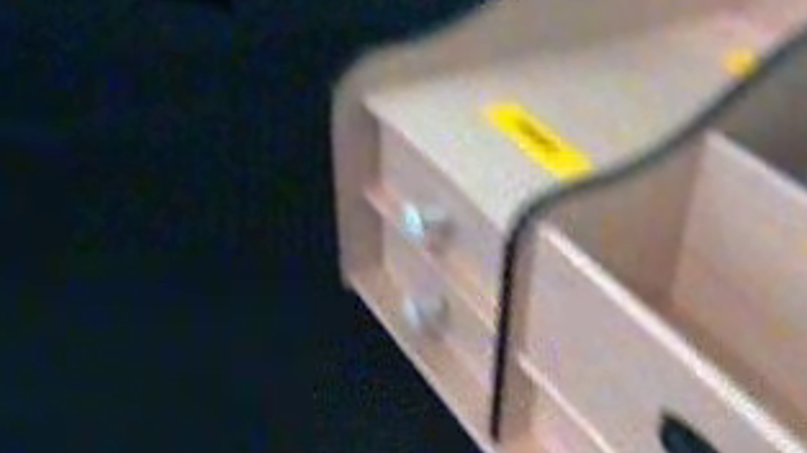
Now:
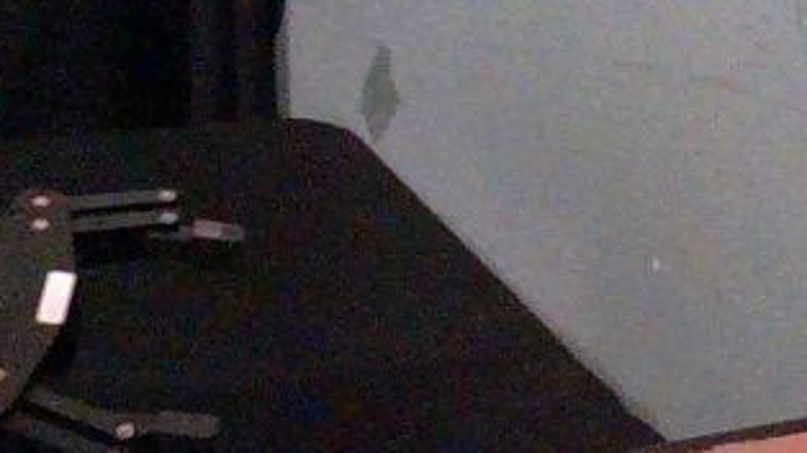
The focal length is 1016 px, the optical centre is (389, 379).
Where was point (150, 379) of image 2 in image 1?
[183, 42]
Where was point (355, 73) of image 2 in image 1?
out of view
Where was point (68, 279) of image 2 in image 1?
out of view
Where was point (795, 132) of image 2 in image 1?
out of view
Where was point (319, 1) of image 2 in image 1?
out of view
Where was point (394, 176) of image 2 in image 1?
out of view
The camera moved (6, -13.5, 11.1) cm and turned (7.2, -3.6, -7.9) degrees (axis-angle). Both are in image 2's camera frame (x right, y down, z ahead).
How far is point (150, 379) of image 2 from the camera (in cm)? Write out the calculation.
Same point in image 1: (183, 42)
Lens distortion: small
Without the rotation = (183, 42) rotated by (-7.2, 3.6, 7.9) degrees = (292, 161)
Shift in y = 161 − 379 = -218 px
Pixels from centre = 161 − 379 = -218 px
Depth = (focal length × move down − pixels from centre × move ahead) ÷ shift = (1016 × (-13.5) − (-218) × 11.1) ÷ (-218) = (-13716 − (-2419.8)) ÷ (-218) = -11296.2 ÷ (-218) = 51.8 cm
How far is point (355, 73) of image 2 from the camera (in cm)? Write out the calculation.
Same point in image 1: out of view, so can't triangulate
Estimated depth ≈ 78.7 cm
